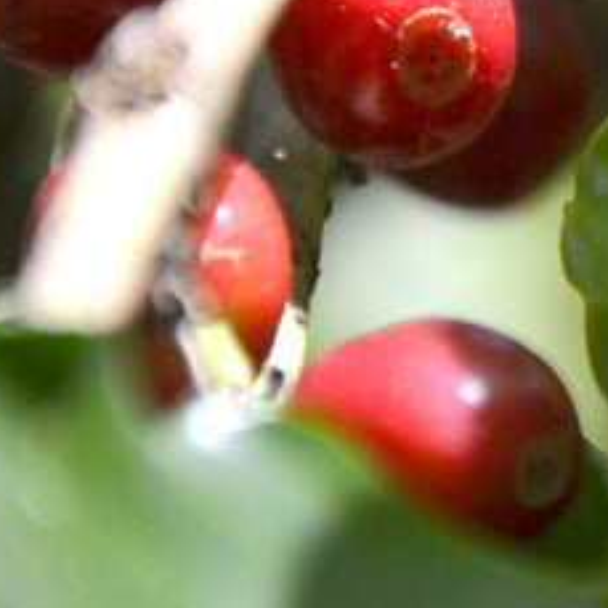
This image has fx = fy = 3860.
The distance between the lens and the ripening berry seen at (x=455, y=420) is seventeen centimetres.
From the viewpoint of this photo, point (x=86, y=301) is fourteen centimetres away.
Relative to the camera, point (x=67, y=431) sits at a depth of fifteen centimetres.
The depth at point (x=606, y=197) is eighteen centimetres.
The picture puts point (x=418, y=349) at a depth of seventeen centimetres.
